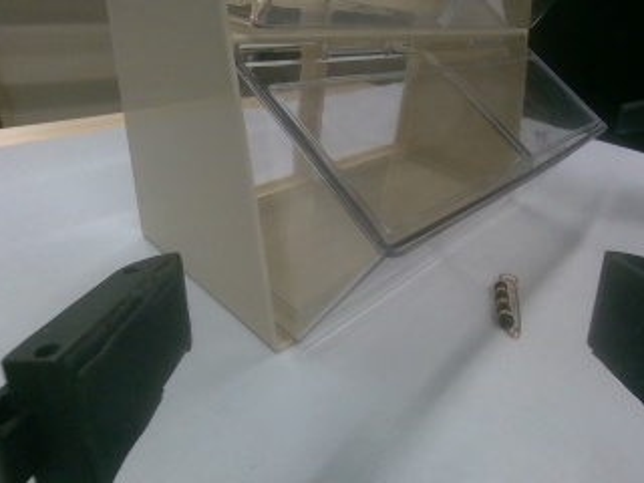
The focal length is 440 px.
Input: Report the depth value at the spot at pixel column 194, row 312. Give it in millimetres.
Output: around 224mm
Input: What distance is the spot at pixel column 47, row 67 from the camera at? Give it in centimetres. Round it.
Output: around 133cm
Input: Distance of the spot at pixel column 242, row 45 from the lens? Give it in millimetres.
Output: around 157mm
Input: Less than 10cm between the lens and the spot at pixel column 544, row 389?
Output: no
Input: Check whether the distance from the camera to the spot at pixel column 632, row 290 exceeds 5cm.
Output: yes
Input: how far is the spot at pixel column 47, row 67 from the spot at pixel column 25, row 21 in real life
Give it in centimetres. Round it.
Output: around 13cm
